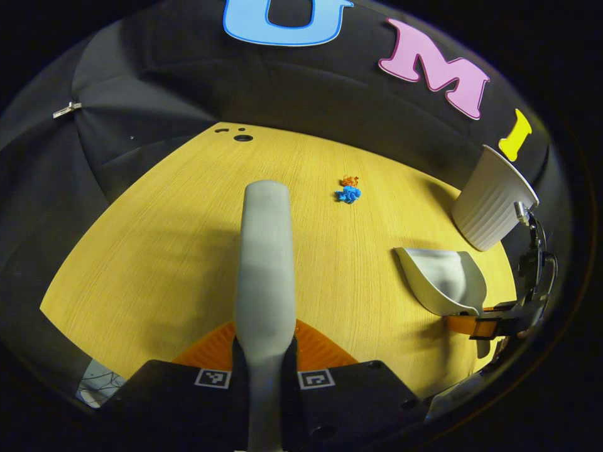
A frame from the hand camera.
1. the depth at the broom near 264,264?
About 12.2 cm
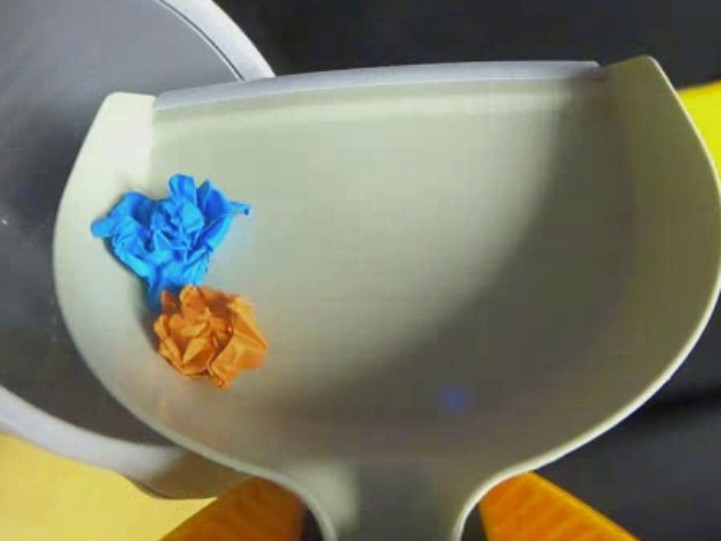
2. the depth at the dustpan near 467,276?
About 15.2 cm
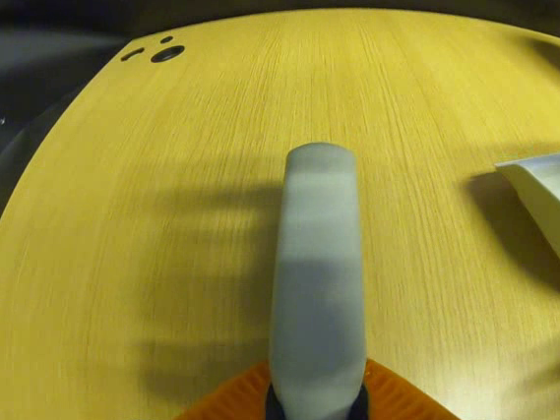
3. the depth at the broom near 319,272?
About 12.5 cm
